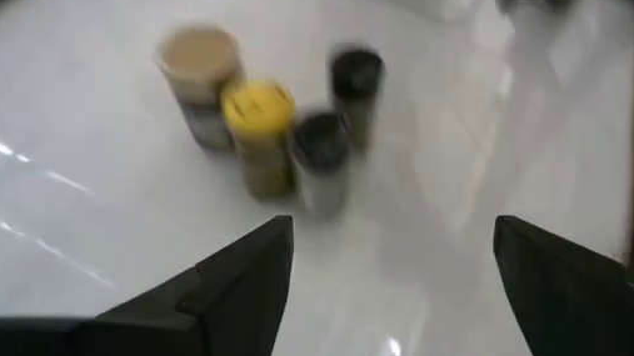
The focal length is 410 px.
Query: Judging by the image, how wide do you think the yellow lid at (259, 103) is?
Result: 0.048 m
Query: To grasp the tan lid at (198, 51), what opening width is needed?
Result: 0.058 m
